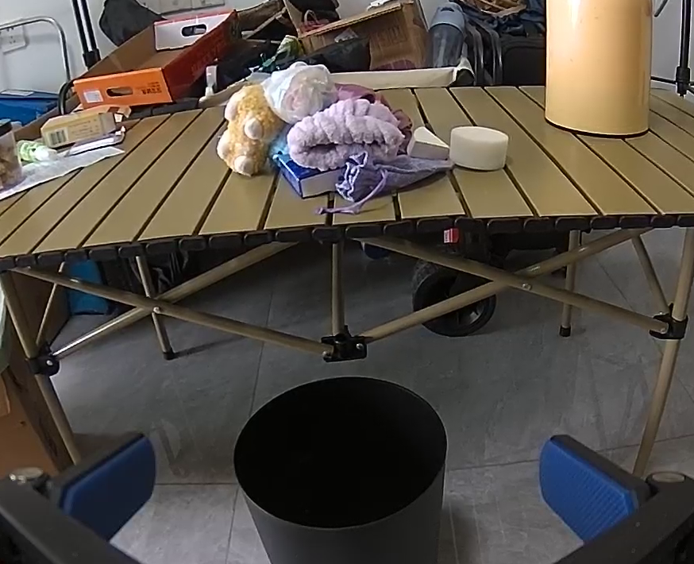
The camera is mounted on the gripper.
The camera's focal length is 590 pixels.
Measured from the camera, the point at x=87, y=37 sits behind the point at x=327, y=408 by 22 inches.
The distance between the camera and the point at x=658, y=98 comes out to 34 inches.
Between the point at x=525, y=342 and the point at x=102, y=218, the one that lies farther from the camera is the point at x=525, y=342.
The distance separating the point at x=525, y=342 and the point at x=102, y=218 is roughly 33 inches.
